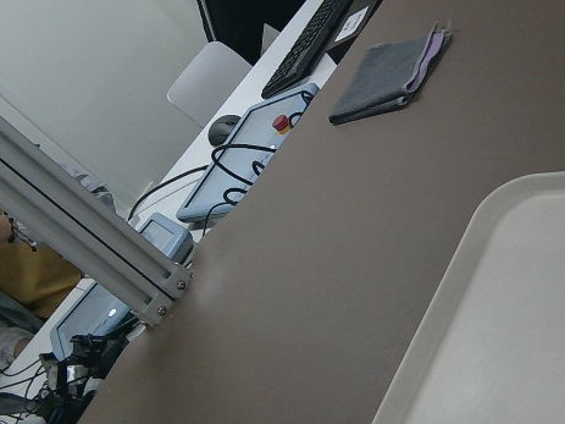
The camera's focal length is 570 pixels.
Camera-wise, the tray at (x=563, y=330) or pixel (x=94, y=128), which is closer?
The tray at (x=563, y=330)
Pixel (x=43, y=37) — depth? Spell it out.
Two hundred forty-two centimetres
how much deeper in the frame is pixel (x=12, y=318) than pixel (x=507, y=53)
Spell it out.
Ninety-five centimetres
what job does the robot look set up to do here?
probably handling or folding a cloth
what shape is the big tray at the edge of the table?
rectangular with rounded corners
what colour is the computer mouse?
black
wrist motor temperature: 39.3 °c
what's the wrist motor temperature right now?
the wrist motor is at 39.3 °c.
